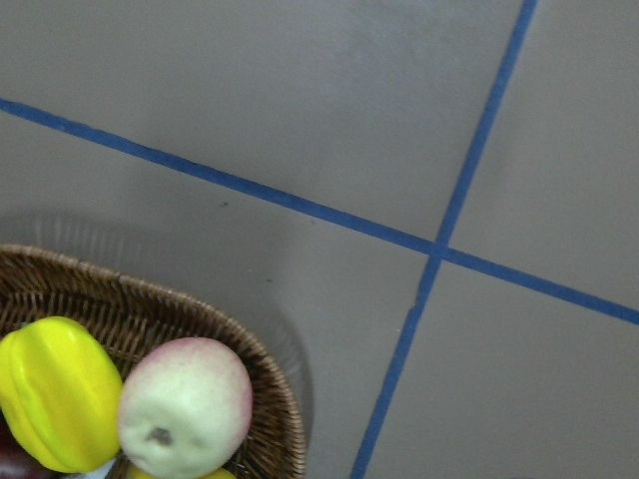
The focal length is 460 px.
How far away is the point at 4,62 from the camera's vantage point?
1.091ft

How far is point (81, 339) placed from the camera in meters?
0.287

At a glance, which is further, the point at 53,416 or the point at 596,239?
the point at 596,239

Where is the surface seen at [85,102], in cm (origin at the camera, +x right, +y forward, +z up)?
(-17.0, 33.4, 9.8)

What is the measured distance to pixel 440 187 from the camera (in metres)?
0.336

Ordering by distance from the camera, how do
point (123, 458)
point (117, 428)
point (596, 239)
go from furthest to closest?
1. point (596, 239)
2. point (123, 458)
3. point (117, 428)

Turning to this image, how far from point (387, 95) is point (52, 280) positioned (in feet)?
0.869

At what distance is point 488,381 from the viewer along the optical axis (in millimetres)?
343

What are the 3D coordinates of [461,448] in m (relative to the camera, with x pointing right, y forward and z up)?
(0.106, 0.345, -0.158)

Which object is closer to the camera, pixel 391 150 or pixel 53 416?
pixel 53 416

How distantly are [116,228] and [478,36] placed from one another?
297 millimetres

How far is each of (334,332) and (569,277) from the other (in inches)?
6.98

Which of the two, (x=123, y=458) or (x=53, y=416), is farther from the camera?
(x=123, y=458)

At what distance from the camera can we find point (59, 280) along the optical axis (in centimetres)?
30.8

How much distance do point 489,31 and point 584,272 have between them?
189 millimetres

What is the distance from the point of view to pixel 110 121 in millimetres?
334

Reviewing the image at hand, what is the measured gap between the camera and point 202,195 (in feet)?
1.105

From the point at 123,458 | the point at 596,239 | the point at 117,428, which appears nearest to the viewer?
the point at 117,428

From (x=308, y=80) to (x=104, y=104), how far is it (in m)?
0.148

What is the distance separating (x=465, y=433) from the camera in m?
0.345

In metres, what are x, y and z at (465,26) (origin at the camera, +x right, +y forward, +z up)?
(0.104, 0.331, 0.152)

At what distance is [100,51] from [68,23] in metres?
0.031

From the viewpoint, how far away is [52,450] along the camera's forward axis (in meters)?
0.270
